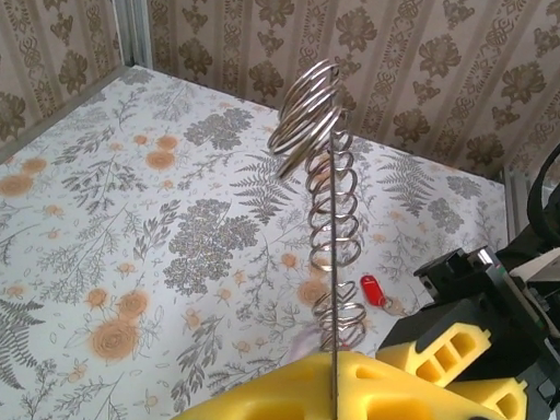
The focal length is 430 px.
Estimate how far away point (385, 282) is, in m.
0.551
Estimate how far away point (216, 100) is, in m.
0.756
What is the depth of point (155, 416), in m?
0.392
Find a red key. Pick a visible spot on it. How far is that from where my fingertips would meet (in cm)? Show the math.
Where the fingertips would meet: pixel (333, 372), depth: about 9.4 cm
Red key: pixel (371, 287), depth: about 53.6 cm
Forward = object depth - fingertip depth = 53.6 - 9.4 = 44.2 cm
Right of the fingertips: about 5.6 cm
Down from the fingertips: about 5.5 cm
Total distance = sqrt(forward^2 + right^2 + down^2) = sqrt(44.2^2 + 5.6^2 + 5.5^2) = 44.9 cm
